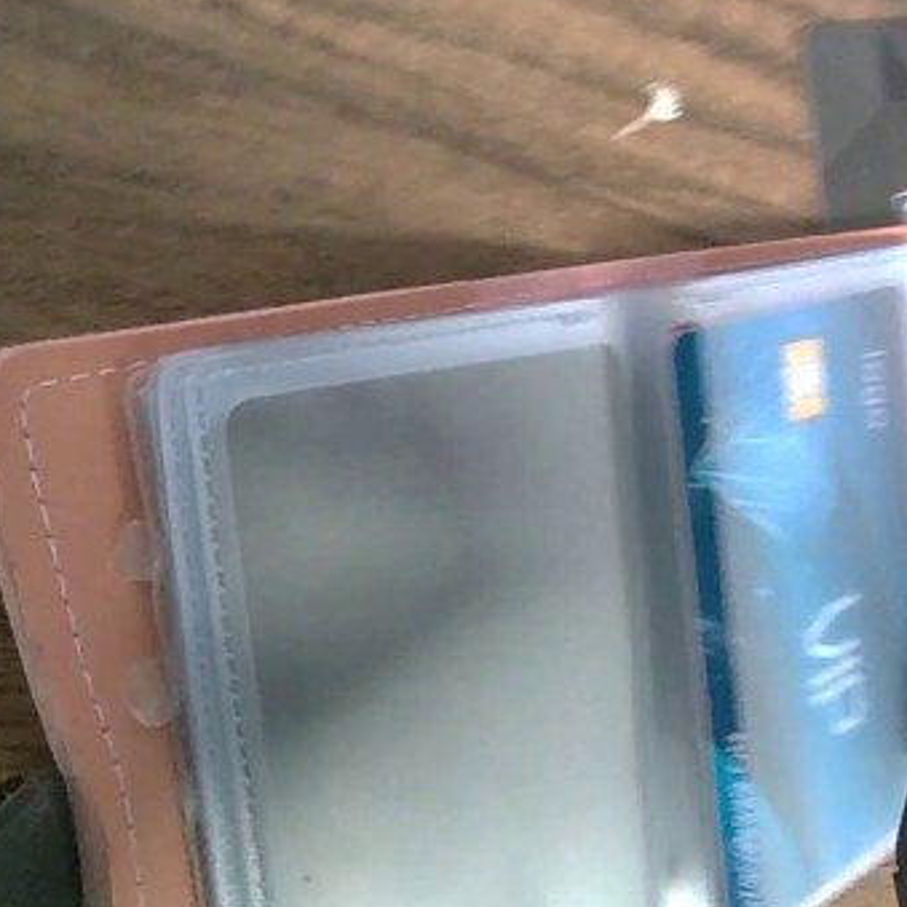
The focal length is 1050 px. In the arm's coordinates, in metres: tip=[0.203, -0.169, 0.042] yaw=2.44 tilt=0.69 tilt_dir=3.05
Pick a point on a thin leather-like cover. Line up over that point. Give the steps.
Thin leather-like cover: at (41, 402)
Spot straight below the gripper: (409, 779)
Gap right in the image: about -0.034 m
Gap up in the image: about 0.039 m
Image right, in the arm's axes = (cos(yaw), sin(yaw)) = (cos(2.44), sin(2.44)) = (-0.764, 0.645)
Image up, in the arm's axes = (-sin(yaw), cos(yaw)) = (-0.645, -0.764)
Move = gap right * image right + gap up * image up = -0.034 * (-0.764, 0.645) + 0.039 * (-0.645, -0.764) = (0.001, -0.052) m
Goal = tip + move = (0.203, -0.169) + (0.001, -0.052) = (0.204, -0.221) m
Distance to move = sqrt(0.001^2 + (-0.052)^2) = 0.052 m
Lined up before moving (within 0.02 m)? 0.052 >= 0.02, so no
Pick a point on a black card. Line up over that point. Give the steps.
Black card: at (902, 86)
Spot straight below the gripper: (409, 779)
Gap right in the image: about 0.105 m
Gap up in the image: about 0.090 m
Image right, in the arm's axes = (cos(yaw), sin(yaw)) = (cos(2.44), sin(2.44)) = (-0.764, 0.645)
Image up, in the arm's axes = (-sin(yaw), cos(yaw)) = (-0.645, -0.764)
Move = gap right * image right + gap up * image up = 0.105 * (-0.764, 0.645) + 0.090 * (-0.645, -0.764) = (-0.138, -0.001) m
Goal = tip + move = (0.203, -0.169) + (-0.138, -0.001) = (0.065, -0.170) m
Distance to move = sqrt((-0.138)^2 + (-0.001)^2) = 0.138 m
Lined up before moving (within 0.02 m)? 0.138 >= 0.02, so no
